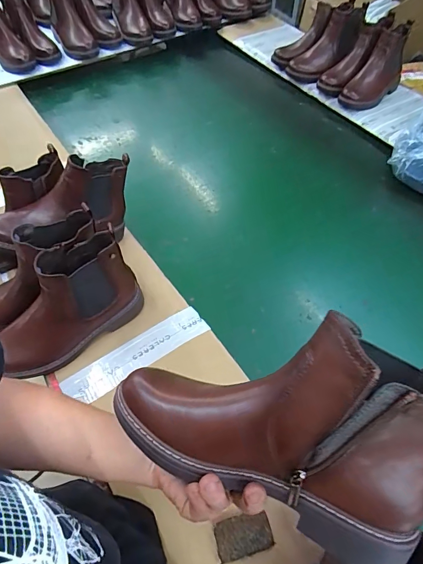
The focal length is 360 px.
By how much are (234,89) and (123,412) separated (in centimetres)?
107.9

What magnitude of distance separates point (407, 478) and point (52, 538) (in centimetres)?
23.5

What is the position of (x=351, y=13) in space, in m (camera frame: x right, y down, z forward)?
(0.385, -0.735, 1.011)

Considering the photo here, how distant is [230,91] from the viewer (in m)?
1.109

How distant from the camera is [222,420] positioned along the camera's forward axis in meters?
0.290

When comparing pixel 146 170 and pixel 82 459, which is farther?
pixel 146 170

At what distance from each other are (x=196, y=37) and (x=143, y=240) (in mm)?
955

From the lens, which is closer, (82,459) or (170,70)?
(82,459)

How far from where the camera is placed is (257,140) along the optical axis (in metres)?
0.982

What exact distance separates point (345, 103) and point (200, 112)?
0.405 metres

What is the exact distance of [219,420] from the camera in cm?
29.0

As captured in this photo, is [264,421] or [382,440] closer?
[382,440]

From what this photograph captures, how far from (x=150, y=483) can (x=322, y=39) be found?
1.229 meters

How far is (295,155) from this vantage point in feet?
3.119

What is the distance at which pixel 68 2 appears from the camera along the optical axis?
1.095m

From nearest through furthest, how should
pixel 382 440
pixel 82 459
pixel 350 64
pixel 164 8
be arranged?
pixel 382 440, pixel 82 459, pixel 350 64, pixel 164 8

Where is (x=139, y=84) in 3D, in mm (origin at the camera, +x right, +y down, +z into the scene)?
(-228, -624, 1162)

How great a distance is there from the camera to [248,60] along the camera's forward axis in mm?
1232

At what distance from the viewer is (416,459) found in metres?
0.250

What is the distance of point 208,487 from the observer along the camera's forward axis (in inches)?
11.05

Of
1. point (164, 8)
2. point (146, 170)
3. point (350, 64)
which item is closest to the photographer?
point (146, 170)

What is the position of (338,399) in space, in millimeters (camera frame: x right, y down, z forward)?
(88, 81, 248)

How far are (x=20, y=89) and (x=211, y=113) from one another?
0.568 meters
